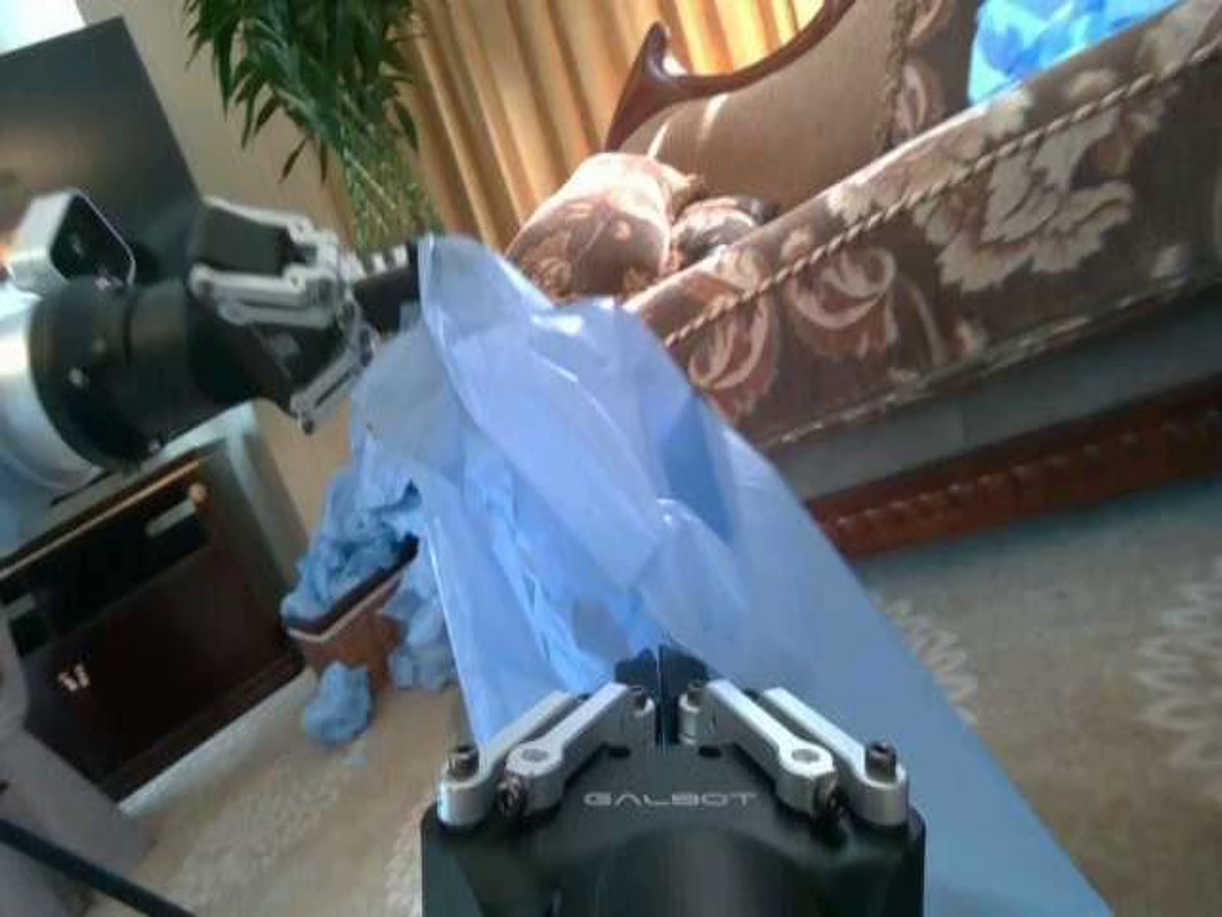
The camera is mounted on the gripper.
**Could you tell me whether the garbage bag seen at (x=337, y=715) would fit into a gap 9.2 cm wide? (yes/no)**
No

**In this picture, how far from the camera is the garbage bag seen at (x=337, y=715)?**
143 cm

